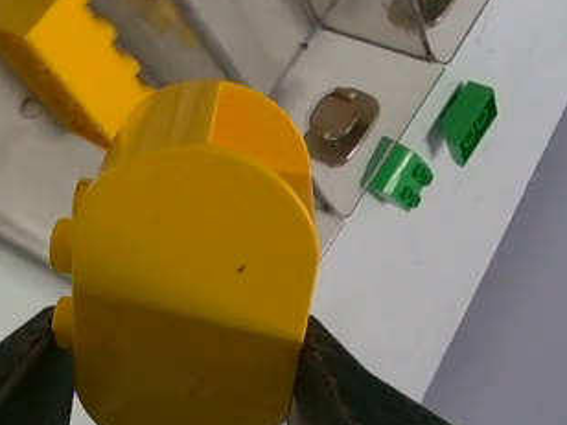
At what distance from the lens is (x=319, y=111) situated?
0.331 m

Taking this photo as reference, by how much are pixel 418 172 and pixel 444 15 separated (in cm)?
14.9

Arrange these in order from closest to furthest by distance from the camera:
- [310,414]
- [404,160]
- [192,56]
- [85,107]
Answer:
1. [310,414]
2. [85,107]
3. [192,56]
4. [404,160]

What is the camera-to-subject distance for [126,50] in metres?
0.259

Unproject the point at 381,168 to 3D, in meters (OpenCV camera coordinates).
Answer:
(0.060, -0.027, 0.459)

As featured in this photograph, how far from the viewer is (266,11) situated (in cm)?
31.5

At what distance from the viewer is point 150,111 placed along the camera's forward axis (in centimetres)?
12.6

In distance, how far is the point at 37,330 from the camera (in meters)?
0.125

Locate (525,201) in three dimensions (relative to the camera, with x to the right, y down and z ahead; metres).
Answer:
(0.260, -0.011, 0.815)

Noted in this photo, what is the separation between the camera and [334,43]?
0.343 m

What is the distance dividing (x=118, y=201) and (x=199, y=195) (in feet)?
0.041

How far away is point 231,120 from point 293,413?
0.171ft

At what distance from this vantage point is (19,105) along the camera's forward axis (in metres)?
0.234

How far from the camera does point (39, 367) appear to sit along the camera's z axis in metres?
0.111

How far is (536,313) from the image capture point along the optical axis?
2.623 feet

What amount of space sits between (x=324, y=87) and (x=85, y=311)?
235 millimetres

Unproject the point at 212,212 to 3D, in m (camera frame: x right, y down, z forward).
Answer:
(-0.011, 0.000, 0.112)

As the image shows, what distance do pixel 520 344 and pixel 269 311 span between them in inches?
29.18

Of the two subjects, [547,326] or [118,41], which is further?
[547,326]

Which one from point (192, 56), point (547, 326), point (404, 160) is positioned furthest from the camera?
point (547, 326)

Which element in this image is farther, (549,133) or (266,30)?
(549,133)

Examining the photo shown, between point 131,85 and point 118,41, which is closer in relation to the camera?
point 131,85

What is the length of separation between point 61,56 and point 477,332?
0.709 metres
